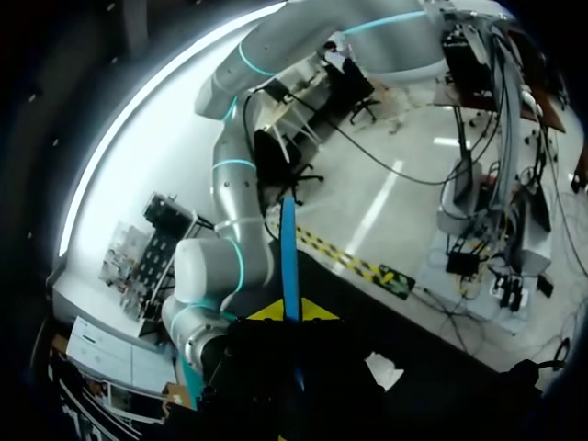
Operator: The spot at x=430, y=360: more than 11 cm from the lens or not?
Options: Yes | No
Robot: Yes
